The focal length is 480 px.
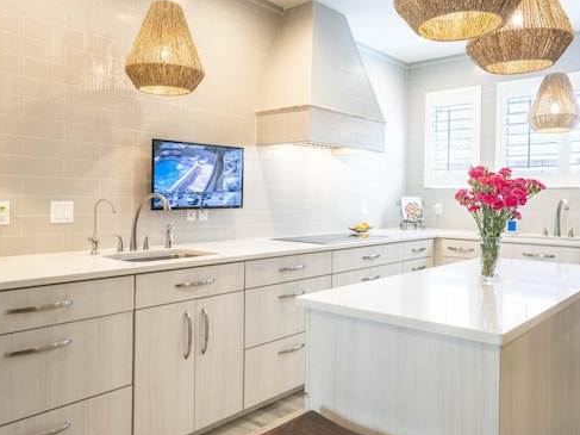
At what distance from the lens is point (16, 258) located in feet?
7.95

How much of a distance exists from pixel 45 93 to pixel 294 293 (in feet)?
5.89

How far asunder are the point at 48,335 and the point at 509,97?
437 centimetres

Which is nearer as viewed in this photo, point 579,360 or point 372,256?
point 579,360

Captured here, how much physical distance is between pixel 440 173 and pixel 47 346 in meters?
4.21

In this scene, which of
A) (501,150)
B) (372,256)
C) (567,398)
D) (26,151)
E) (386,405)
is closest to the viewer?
(386,405)

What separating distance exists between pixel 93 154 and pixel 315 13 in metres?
1.99

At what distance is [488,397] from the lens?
1248 millimetres

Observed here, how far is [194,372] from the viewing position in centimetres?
250

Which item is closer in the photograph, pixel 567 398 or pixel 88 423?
pixel 567 398

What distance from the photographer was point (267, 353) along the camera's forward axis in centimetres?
289

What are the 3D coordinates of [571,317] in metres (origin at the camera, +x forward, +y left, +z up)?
(1.75, -1.05, -0.37)

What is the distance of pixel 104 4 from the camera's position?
2775 mm

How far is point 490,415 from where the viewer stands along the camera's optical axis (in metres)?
1.25

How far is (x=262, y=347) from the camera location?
113 inches

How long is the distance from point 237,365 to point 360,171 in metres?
2.58

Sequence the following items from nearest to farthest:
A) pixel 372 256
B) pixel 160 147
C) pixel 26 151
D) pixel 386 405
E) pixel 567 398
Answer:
pixel 386 405, pixel 567 398, pixel 26 151, pixel 160 147, pixel 372 256

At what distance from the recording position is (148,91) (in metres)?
2.45

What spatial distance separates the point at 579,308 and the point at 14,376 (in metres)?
2.18

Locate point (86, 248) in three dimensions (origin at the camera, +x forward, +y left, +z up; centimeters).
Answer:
(274, 113, -17)

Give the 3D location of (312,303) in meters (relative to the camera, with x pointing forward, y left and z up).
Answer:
(1.62, -0.08, -0.29)

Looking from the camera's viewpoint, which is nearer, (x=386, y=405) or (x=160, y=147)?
(x=386, y=405)

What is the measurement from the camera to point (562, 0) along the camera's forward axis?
3500 mm
